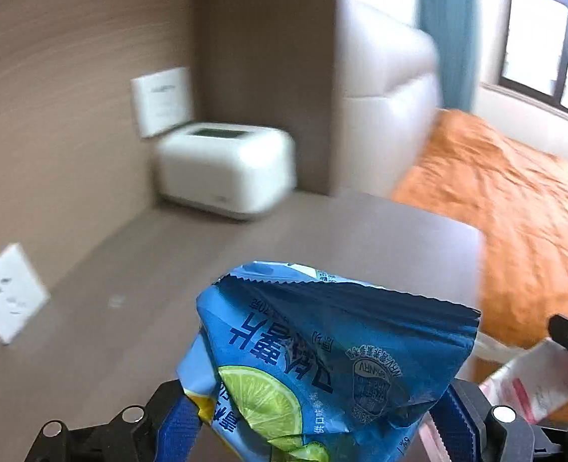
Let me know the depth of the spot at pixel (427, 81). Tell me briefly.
1310 millimeters, roughly.

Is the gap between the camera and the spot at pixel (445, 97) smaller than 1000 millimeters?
No.

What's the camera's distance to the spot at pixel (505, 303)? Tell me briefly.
Approximately 589 millimeters.

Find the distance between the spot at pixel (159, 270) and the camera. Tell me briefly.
Its depth is about 323 millimeters.

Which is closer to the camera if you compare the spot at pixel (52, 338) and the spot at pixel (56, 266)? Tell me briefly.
The spot at pixel (52, 338) is the nearer one.

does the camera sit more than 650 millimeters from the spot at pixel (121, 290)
No.

